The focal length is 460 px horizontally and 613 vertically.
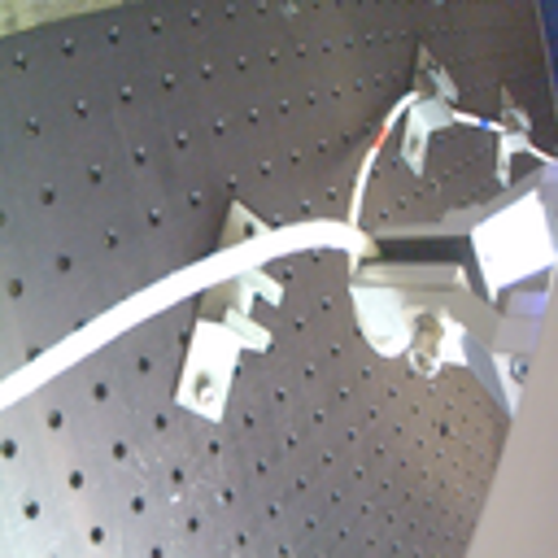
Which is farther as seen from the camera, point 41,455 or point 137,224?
point 137,224

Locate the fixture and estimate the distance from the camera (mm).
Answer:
(237, 316), 221 mm

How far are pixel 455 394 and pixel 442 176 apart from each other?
14.7cm

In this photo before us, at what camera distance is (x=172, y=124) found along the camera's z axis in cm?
22.9

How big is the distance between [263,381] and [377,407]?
104 mm

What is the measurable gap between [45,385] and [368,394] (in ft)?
0.701

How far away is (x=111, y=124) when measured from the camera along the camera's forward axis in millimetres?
208

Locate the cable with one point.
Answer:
(241, 268)

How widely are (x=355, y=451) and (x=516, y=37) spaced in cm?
46.6

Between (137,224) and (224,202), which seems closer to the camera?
(137,224)

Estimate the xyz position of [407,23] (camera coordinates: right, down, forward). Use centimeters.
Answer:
(11.3, -16.3, 35.9)

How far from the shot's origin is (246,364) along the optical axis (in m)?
0.254

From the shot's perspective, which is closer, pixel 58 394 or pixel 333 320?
pixel 58 394

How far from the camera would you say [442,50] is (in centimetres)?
39.2

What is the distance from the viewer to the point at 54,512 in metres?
0.186

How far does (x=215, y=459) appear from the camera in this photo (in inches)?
9.46

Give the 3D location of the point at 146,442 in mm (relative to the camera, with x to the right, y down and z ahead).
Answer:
(-64, 61, 216)

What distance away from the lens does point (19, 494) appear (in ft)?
0.581

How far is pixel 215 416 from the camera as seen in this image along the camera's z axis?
238 mm
